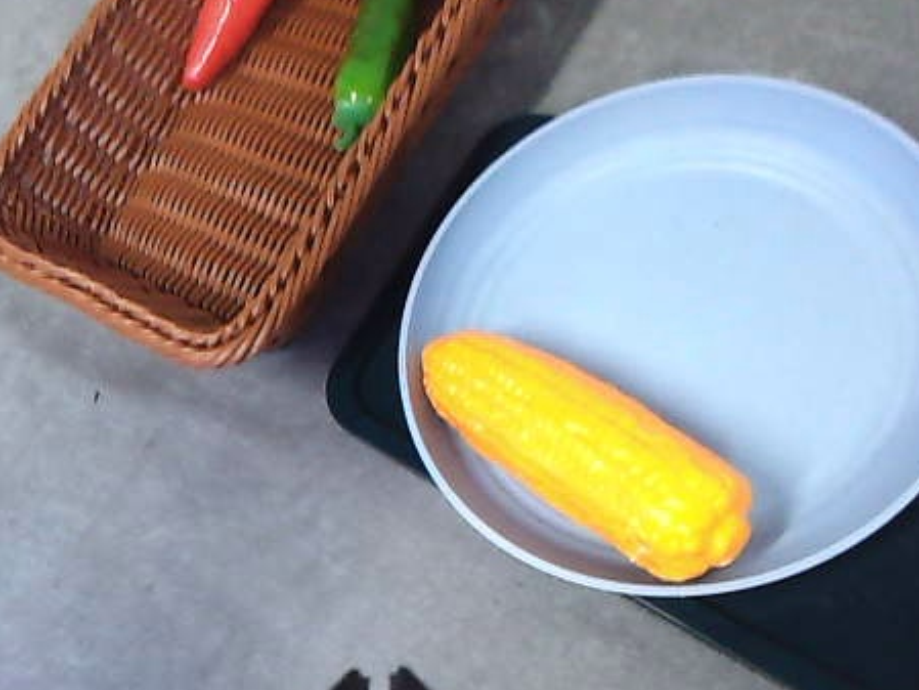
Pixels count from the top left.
The longest visible dimension of the orange-yellow corn is 13.6 cm.
The orange-yellow corn measures 4.6 cm across.
Straight-line distance, the brown wicker basket at x=144, y=293 to the flat black tray at x=850, y=650: 31.4 cm.
The flat black tray has a depth from the camera of 29.6 cm.
The orange-yellow corn is at a depth of 30.6 cm.
Comparing the light-blue plate and the brown wicker basket, the smaller distance from the camera belongs to the light-blue plate.
